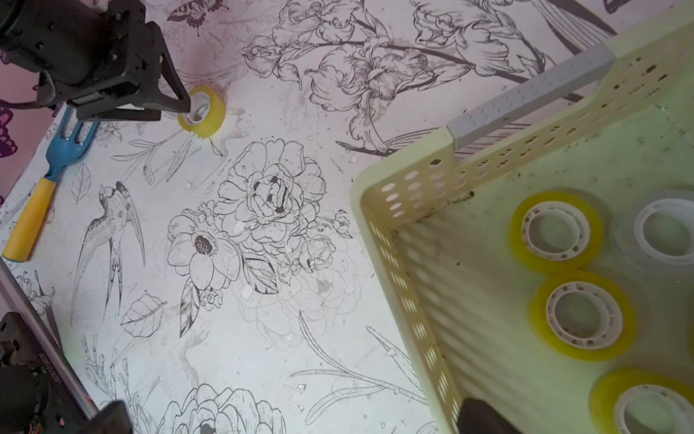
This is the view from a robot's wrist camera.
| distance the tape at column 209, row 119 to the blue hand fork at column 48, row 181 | 0.239 m. |
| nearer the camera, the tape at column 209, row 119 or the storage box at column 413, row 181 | The storage box. |
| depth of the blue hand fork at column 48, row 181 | 0.377 m. |
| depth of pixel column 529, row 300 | 0.245 m. |
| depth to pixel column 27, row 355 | 0.323 m. |
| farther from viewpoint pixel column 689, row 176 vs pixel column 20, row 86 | Pixel column 20, row 86. |
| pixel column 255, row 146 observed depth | 0.331 m. |
